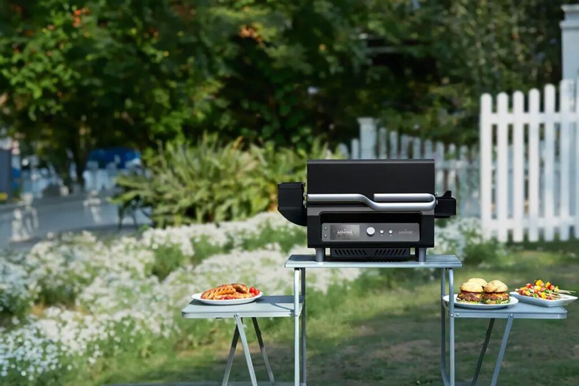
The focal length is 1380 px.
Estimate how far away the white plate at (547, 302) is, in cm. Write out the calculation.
Edge pixels: (510, 294), (577, 298)
Real size ≈ 32.7 cm
Size in pixels = √((577 − 510)² + (298 − 294)²) = 67 px
Depth = focal length × real size / size in pixels = 1380 × 32.7 / 67 = 673.5 cm
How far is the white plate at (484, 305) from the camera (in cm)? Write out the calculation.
Edge pixels: (442, 301), (517, 303)
Real size ≈ 35.9 cm
Size in pixels = √((517 − 442)² + (303 − 301)²) = 75 px
Depth = focal length × real size / size in pixels = 1380 × 35.9 / 75 = 660.6 cm
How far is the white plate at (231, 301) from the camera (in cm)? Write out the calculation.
Edge pixels: (191, 297), (262, 296)
Real size ≈ 35.2 cm
Size in pixels = √((262 − 191)² + (297 − 296)²) = 71 px
Depth = focal length × real size / size in pixels = 1380 × 35.2 / 71 = 684.2 cm
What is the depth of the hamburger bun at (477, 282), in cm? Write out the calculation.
Edge pixels: (469, 279), (487, 284)
Real size ≈ 9.4 cm
Size in pixels = √((487 − 469)² + (284 − 279)²) = 19 px
Depth = focal length × real size / size in pixels = 1380 × 9.4 / 19 = 682.7 cm
